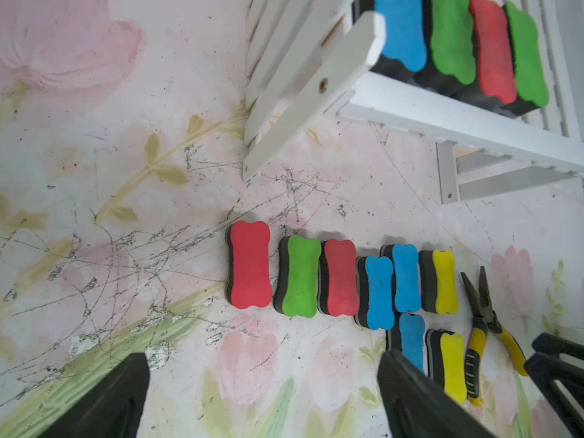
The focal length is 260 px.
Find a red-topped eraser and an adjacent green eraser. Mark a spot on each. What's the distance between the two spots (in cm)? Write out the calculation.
Red-topped eraser: at (247, 236), depth ≈ 22.7 cm
Adjacent green eraser: at (295, 299), depth ≈ 23.5 cm
Gap across the image ≈ 7.0 cm
Depth gap = 23.5 − 22.7 = 0.8 cm
Total distance = √(gap across the image² + depth gap²) = √(7.0² + 0.8²) = 7.0 cm
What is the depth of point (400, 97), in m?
0.140
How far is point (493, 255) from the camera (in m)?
0.378
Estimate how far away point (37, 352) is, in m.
0.182
